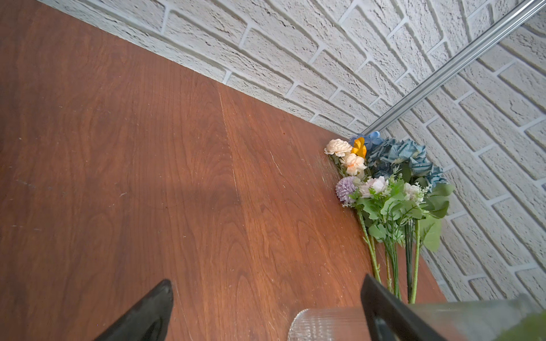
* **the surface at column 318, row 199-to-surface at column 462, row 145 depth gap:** 15 cm.
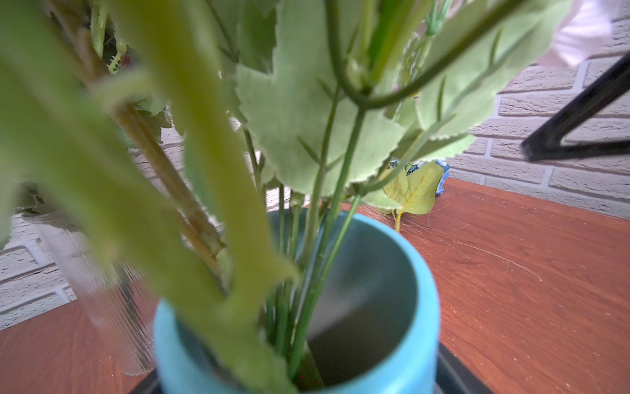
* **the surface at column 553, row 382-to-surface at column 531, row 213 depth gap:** 23 cm.
